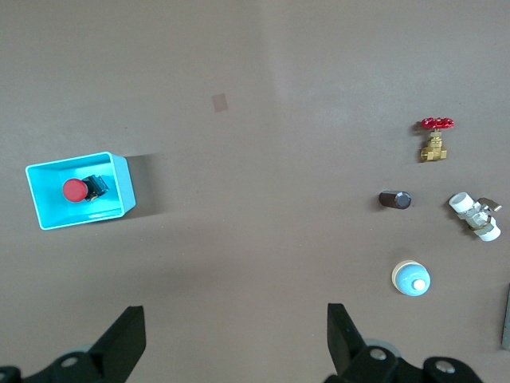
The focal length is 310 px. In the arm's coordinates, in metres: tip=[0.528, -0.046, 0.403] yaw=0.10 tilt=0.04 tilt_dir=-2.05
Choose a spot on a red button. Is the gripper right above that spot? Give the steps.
Red button: pixel (75, 191)
Going straight down, the gripper lands at: (256, 202)
Gap right in the picture ≈ -0.288 m
Gap up in the picture ≈ 0.035 m
Picture right, in the arm's axes = (cos(yaw), sin(yaw)) = (cos(0.10), sin(0.10)) = (0.995, 0.100)
Picture up, in the arm's axes = (-sin(yaw), cos(yaw)) = (-0.100, 0.995)
Move = gap right × picture right + gap up × picture up = -0.288 × (0.995, 0.100) + 0.035 × (-0.100, 0.995) = (-0.290, 0.006) m
Target = tip + move = (0.528, -0.046) + (-0.290, 0.006) = (0.238, -0.040) m
Length of the move = √((-0.290)² + 0.006²) = 0.290 m
Lined up (within 0.02 m)? 0.290 ≥ 0.02, so no
